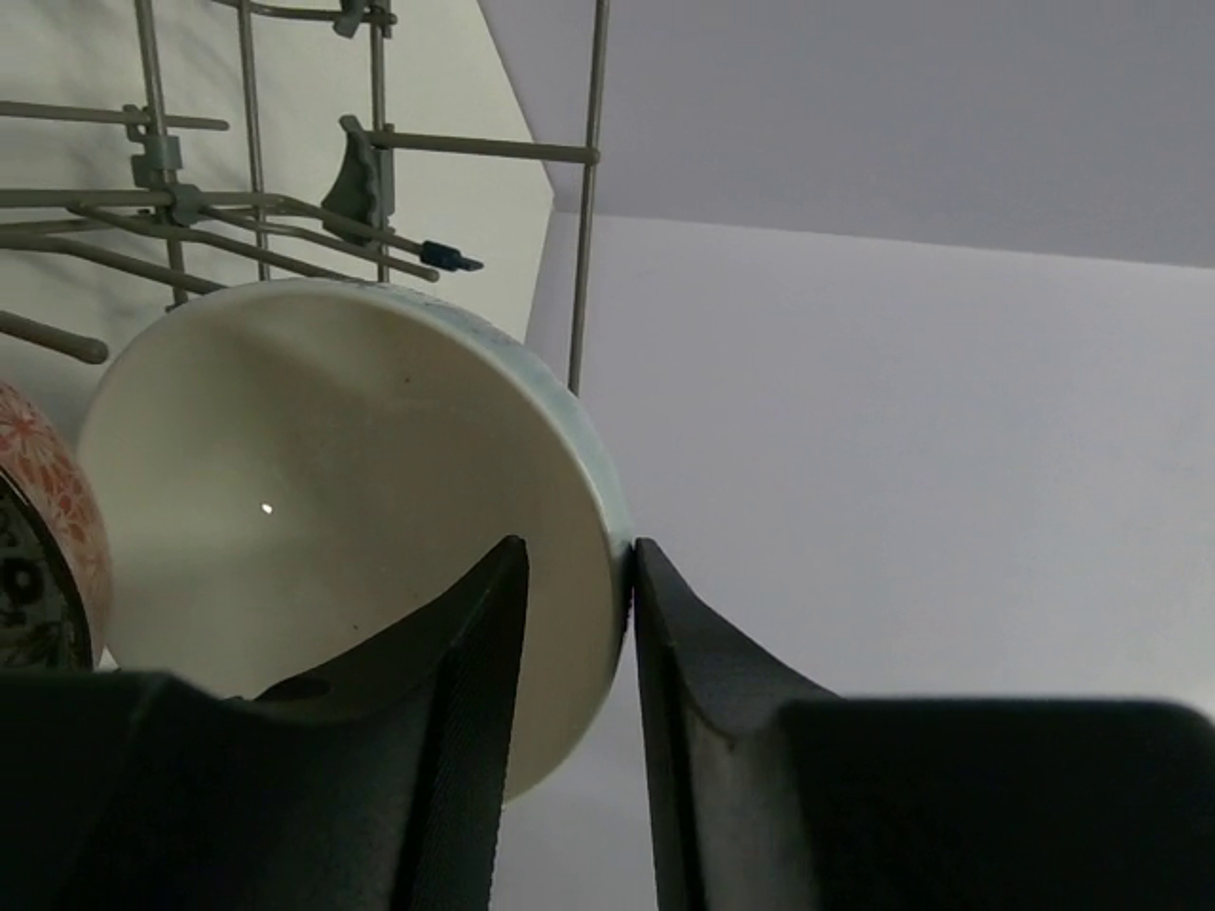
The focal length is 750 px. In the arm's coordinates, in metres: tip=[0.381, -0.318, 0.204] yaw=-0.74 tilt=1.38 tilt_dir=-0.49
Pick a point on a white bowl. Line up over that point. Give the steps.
White bowl: at (310, 450)
Going straight down, the gripper lands at: (185, 489)
Offset right in the picture ≈ 0.018 m
Offset up in the picture ≈ 0.001 m
Picture right, in the arm's axes = (cos(yaw), sin(yaw)) = (cos(-0.74), sin(-0.74)) = (0.738, -0.674)
Picture up, in the arm's axes = (-sin(yaw), cos(yaw)) = (0.674, 0.738)
Move = offset right × picture right + offset up × picture up = 0.018 × (0.738, -0.674) + 0.001 × (0.674, 0.738) = (0.014, -0.011) m
Goal = tip + move = (0.381, -0.318) + (0.014, -0.011) = (0.395, -0.329) m
Length of the move = √(0.014² + (-0.011)²) = 0.018 m
Lined up to begin with (within 0.02 m)? 0.018 < 0.02, so yes
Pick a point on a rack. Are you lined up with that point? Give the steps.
Rack: at (175, 209)
Going straight down, the gripper lands at: (185, 489)
Offset right in the picture ≈ 0.091 m
Offset up in the picture ≈ 0.030 m
Picture right, in the arm's axes = (cos(yaw), sin(yaw)) = (cos(-0.74), sin(-0.74)) = (0.738, -0.674)
Picture up, in the arm's axes = (-sin(yaw), cos(yaw)) = (0.674, 0.738)
Move = offset right × picture right + offset up × picture up = 0.091 × (0.738, -0.674) + 0.030 × (0.674, 0.738) = (0.087, -0.039) m
Goal = tip + move = (0.381, -0.318) + (0.087, -0.039) = (0.468, -0.357) m
Length of the move = √(0.087² + (-0.039)²) = 0.095 m
Lined up (within 0.02 m)? 0.095 ≥ 0.02, so no
